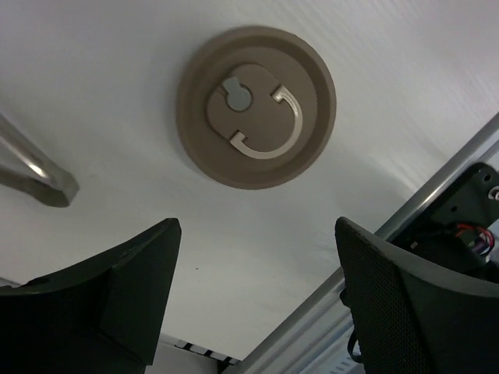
**How much distance separates the camera from the beige lid? A rough figure will do. Reply in plain English.**
Close to 21 centimetres.

**From this photo, how wide is the beige lid? A rough figure will do. Reply in plain English.**
It's about 11 centimetres across.

